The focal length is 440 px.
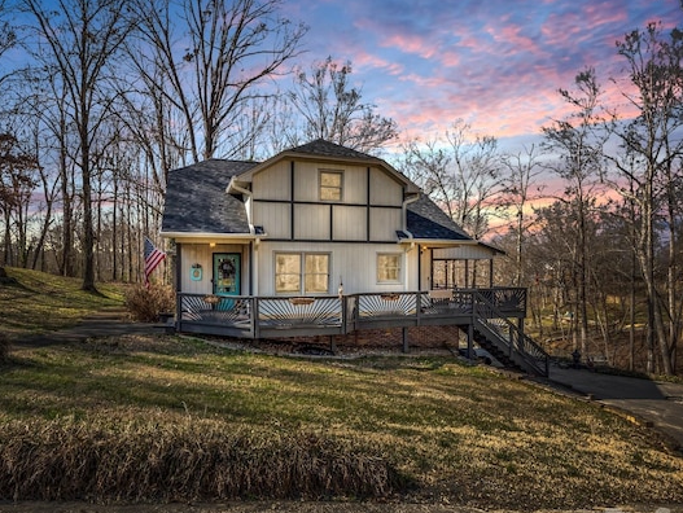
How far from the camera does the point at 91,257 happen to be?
975 inches

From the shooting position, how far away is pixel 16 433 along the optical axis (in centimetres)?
460

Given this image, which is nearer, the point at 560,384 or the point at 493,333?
the point at 560,384

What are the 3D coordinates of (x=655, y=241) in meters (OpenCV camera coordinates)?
(17.92, -0.83, 25.87)

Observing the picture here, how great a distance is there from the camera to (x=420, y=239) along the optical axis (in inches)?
679

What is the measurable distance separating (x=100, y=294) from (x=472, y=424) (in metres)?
22.6

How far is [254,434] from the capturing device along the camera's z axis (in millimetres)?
5414

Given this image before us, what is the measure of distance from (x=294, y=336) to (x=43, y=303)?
11636mm

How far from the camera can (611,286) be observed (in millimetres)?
37124

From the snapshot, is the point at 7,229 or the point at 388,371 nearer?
the point at 388,371

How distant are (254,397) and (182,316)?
7.17 metres

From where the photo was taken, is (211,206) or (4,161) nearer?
(4,161)

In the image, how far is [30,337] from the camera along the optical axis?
10.8 meters

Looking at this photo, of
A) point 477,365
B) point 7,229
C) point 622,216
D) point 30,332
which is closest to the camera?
point 30,332

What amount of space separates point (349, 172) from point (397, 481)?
43.1ft

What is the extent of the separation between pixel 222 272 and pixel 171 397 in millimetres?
9066

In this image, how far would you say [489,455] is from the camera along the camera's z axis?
5.98m

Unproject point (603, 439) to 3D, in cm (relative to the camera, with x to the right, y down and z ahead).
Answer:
(444, 312, 751)

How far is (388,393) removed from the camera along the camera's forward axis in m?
9.08

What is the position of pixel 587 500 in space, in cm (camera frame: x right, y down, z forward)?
(284, 282, 507)

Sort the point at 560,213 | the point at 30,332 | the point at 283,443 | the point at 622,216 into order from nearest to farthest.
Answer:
the point at 283,443 → the point at 30,332 → the point at 622,216 → the point at 560,213

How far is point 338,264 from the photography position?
53.9 feet

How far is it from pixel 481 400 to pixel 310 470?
580 cm
